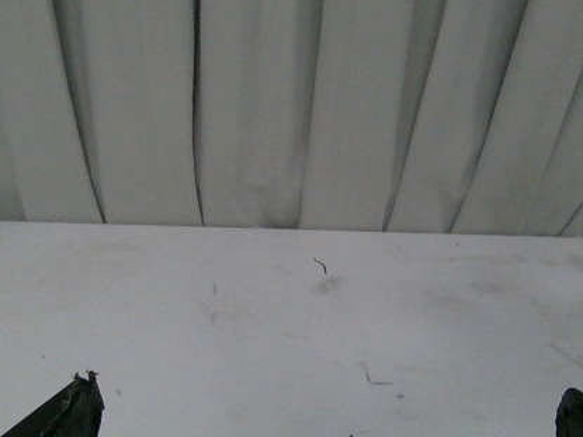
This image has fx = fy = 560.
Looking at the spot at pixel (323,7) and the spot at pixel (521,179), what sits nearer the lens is the spot at pixel (323,7).
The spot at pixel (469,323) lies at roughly 0.553 meters from the camera.
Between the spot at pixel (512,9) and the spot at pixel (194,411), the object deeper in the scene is the spot at pixel (512,9).
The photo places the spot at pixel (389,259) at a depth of 0.656 meters.
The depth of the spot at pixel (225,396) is 0.443 meters.
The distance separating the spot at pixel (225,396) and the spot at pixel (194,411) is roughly 0.029 meters.
